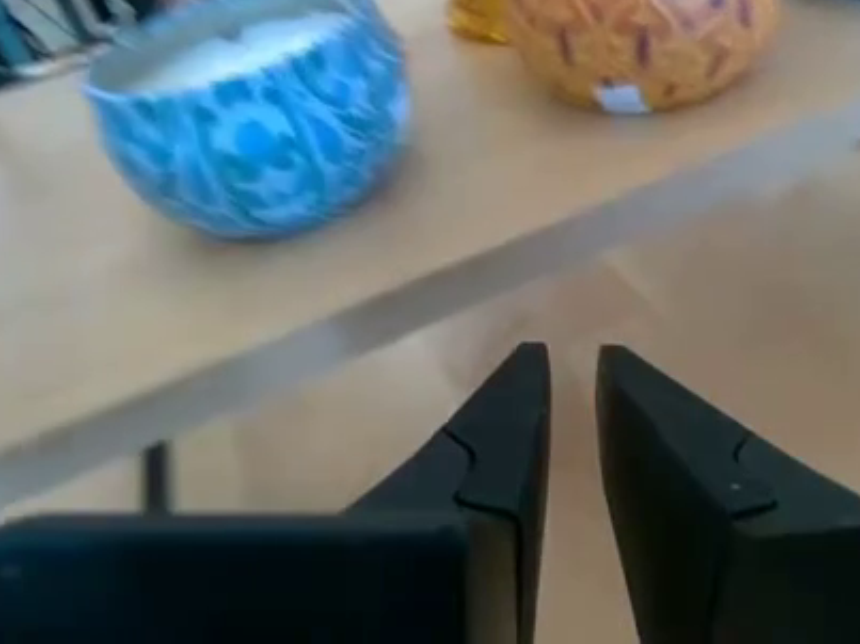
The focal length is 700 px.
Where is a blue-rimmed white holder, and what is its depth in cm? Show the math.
Position in the image: (248, 90)
Endpoints: (113, 161), (402, 65)
Size in pixels = √((402 - 113)² + (161 - 65)²) = 305 px
Real size ≈ 5.6 cm
Distance from the camera = focal length × real size / size in pixels = 700 × 5.6 / 305 = 12.9 cm
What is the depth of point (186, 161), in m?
0.120
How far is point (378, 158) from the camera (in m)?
0.138
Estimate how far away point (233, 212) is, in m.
0.128
